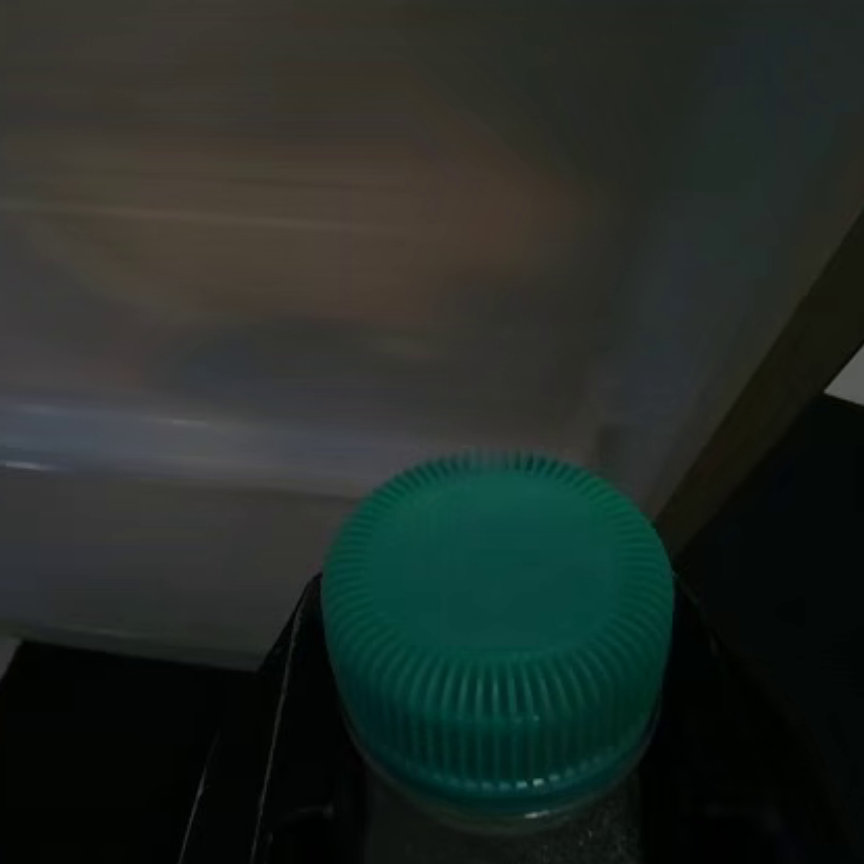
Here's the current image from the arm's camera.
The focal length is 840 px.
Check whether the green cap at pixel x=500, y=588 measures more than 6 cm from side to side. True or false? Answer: False
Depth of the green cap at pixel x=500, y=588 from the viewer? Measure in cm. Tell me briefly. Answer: Somewhere near 7.1 cm.
